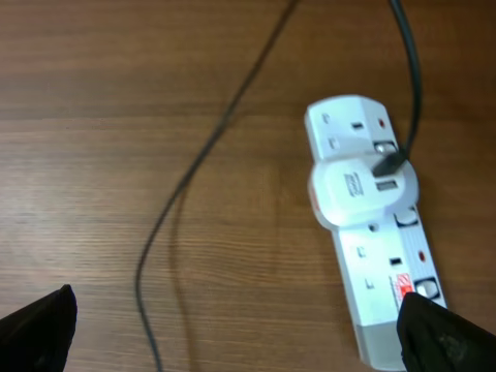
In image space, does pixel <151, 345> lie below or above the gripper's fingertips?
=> Below
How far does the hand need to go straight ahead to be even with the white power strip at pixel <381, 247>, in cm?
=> 13.2 centimeters
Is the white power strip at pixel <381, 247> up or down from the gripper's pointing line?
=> Down
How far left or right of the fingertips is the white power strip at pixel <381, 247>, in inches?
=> Right: 4.1 inches
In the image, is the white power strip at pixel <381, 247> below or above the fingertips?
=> Above
